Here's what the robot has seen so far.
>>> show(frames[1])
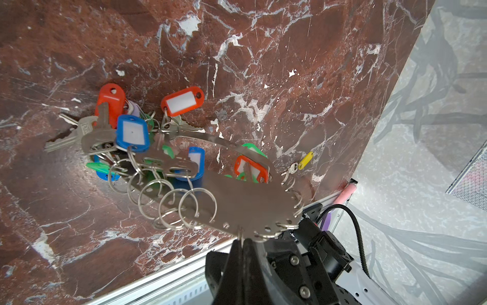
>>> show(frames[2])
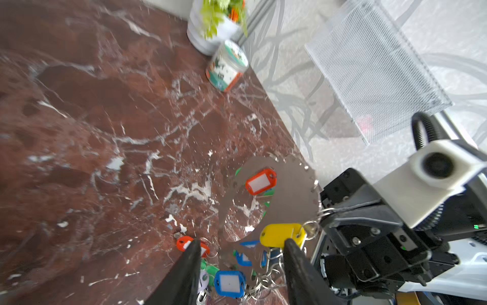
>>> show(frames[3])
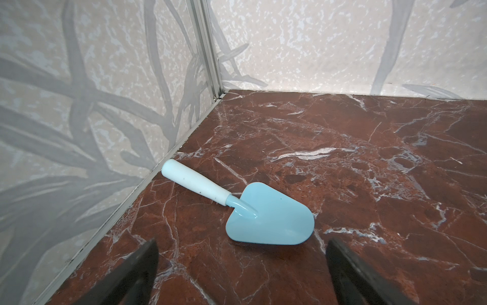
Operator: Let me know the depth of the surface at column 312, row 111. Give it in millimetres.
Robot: 337 mm
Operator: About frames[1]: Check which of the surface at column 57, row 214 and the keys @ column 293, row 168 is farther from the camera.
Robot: the keys @ column 293, row 168
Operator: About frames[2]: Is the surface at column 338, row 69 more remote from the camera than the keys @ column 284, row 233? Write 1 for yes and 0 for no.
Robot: 1
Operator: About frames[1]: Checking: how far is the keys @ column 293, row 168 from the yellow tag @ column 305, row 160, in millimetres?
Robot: 38 mm
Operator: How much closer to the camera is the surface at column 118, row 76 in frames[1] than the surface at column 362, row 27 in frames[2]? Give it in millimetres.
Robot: 355 mm
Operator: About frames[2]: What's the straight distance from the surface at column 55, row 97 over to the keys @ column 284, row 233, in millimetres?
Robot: 311 mm
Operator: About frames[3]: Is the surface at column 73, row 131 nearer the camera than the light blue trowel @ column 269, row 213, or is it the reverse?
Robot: the light blue trowel @ column 269, row 213
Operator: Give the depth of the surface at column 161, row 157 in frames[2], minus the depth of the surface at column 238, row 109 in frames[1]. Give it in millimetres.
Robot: 36 mm
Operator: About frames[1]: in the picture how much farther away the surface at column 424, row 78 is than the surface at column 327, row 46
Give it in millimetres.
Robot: 189 mm
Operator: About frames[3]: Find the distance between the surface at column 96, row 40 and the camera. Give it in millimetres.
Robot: 243 mm
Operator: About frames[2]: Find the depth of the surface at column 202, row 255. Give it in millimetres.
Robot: 251 mm
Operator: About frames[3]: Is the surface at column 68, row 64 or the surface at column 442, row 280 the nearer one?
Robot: the surface at column 442, row 280
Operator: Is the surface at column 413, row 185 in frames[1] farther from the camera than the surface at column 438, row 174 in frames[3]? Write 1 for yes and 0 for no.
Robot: 1
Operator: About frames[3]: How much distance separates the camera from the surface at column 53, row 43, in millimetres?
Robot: 206 mm
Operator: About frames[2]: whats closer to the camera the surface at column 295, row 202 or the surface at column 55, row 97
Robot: the surface at column 295, row 202
